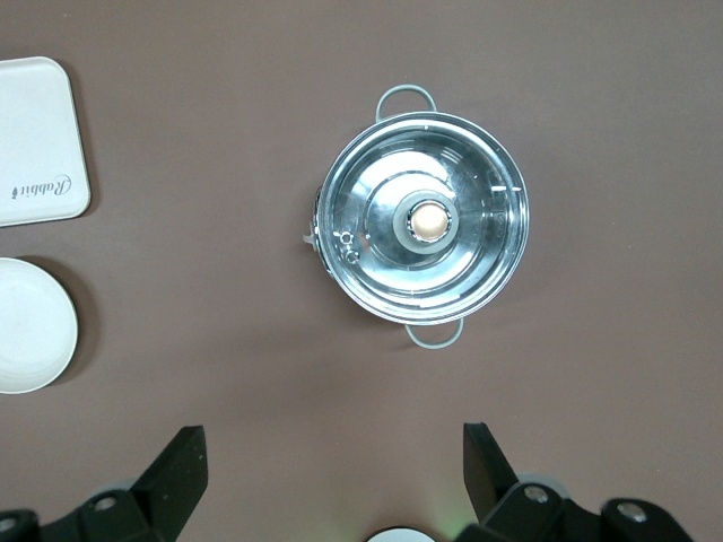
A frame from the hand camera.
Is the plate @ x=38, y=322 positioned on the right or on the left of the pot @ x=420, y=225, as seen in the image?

left

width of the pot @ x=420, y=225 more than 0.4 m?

no

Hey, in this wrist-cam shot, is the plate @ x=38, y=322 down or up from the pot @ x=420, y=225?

down

